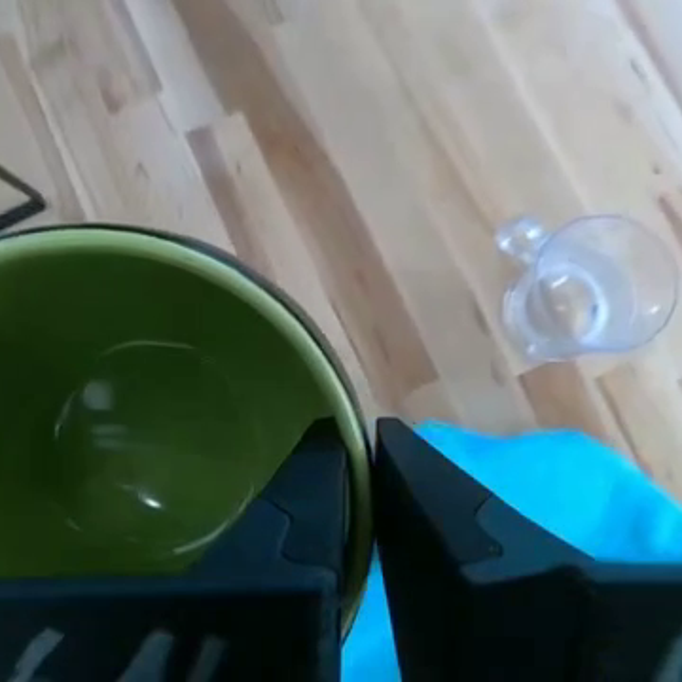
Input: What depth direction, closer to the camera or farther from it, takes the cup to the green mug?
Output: closer
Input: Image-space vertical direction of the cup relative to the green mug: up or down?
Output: up
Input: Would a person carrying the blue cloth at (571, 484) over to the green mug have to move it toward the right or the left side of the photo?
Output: left
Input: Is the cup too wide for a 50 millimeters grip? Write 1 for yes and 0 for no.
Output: 1
